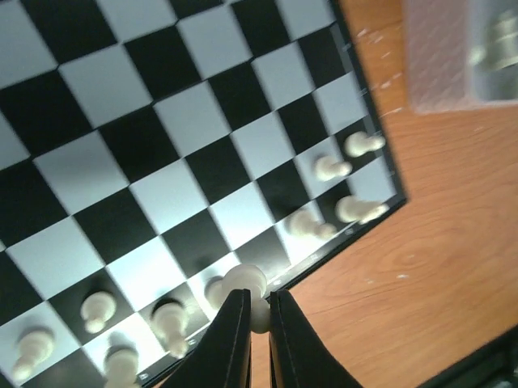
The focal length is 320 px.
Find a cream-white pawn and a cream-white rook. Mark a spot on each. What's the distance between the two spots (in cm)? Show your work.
Cream-white pawn: at (36, 345), depth ~ 15.1 cm
Cream-white rook: at (353, 209), depth ~ 21.0 cm
Difference across the image ~ 18.2 cm
Depth difference = 21.0 - 15.1 = 5.9 cm
Total distance = sqrt(difference across the image**2 + depth difference**2) = sqrt(18.2**2 + 5.9**2) = 19.1 cm
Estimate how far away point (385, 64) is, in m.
0.243
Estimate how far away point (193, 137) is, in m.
0.176
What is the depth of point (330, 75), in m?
0.206
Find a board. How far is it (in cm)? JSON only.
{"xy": [167, 124], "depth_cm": 17.0}
